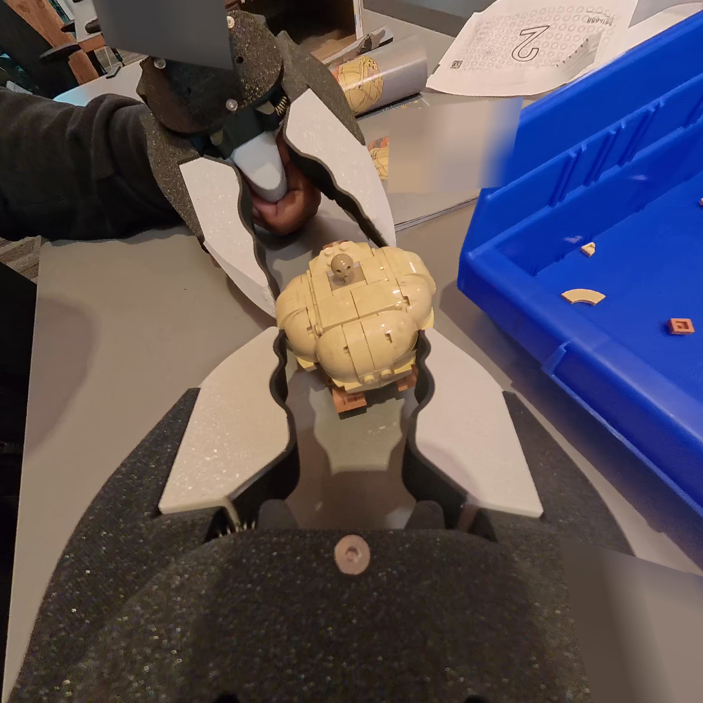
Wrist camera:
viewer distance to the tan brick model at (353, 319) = 12.4 centimetres
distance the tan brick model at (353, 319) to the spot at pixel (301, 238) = 16.1 centimetres
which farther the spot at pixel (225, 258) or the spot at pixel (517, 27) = the spot at pixel (517, 27)
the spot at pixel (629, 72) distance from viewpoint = 11.5 centimetres
